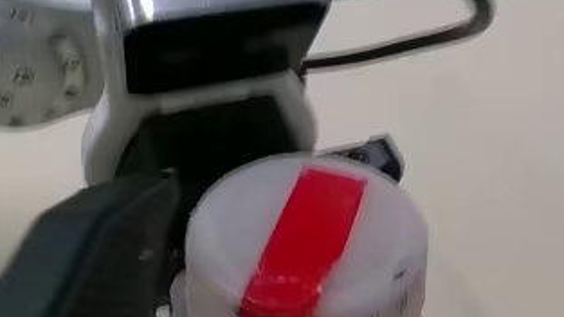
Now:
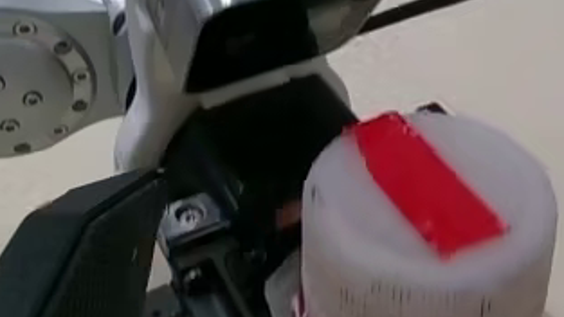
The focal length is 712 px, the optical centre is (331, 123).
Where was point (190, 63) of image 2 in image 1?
[125, 69]
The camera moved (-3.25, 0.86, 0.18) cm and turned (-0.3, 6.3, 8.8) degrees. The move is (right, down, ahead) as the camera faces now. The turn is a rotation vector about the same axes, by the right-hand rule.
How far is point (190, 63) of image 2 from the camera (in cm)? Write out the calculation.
Same point in image 1: (125, 69)
Lens distortion: small
With the camera's turn undone = (125, 69) rotated by (0.3, -6.3, -8.8) degrees = (31, 103)
Disparity in x = 31 − 190 = -159 px
Pixels from centre = 31 − 331 = -300 px
Depth = (focal length × move right − pixels from centre × move ahead) / disparity = (712 × (-3.25) − (-300) × 0.18) / (-159) = (-2314 − (-54)) / (-159) = -2260 / (-159) = 14.2 cm
